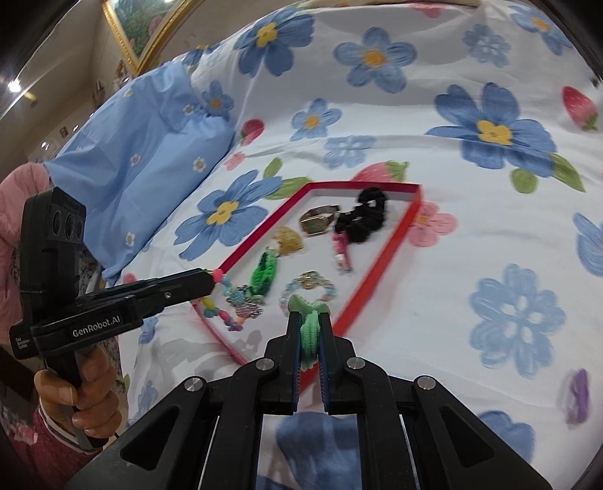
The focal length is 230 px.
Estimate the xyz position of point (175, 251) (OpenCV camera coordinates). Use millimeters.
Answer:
(-287, -15, 450)

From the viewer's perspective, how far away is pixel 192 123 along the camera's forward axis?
26.74 inches

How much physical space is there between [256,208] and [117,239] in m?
0.514

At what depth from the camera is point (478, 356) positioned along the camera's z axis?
14.0cm

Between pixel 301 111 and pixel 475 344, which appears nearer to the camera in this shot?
pixel 475 344

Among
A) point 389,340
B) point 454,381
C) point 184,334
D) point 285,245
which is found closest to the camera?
point 454,381

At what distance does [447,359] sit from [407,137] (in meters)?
0.378

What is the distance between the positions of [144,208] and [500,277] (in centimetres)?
80.6

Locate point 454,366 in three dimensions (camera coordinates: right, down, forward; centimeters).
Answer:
(11.9, 8.6, 14.4)

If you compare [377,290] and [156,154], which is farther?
[156,154]

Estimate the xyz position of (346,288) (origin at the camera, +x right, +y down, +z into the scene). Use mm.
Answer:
(42, 32, 241)

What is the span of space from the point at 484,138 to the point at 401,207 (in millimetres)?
257

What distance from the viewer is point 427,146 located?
0.338m

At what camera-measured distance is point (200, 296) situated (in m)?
0.161

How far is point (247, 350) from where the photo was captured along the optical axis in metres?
0.232

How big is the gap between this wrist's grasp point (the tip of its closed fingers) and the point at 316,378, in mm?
86

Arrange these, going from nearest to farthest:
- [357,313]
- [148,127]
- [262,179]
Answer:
[357,313] → [262,179] → [148,127]

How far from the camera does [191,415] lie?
0.049m

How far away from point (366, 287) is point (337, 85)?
0.495m

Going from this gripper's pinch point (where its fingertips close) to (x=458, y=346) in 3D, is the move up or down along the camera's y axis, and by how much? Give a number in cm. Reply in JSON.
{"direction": "down", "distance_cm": 3.7}

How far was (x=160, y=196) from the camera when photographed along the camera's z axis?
59.1cm

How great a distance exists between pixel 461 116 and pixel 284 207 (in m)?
0.413

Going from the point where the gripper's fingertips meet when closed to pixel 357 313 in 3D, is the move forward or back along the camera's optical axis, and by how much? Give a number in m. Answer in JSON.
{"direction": "forward", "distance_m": 0.079}

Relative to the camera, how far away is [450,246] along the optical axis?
219 mm

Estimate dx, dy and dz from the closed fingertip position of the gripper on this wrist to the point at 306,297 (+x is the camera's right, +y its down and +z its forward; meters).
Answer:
(0.000, 0.007, 0.125)

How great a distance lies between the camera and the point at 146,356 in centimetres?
24.2

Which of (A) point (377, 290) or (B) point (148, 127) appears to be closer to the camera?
(A) point (377, 290)
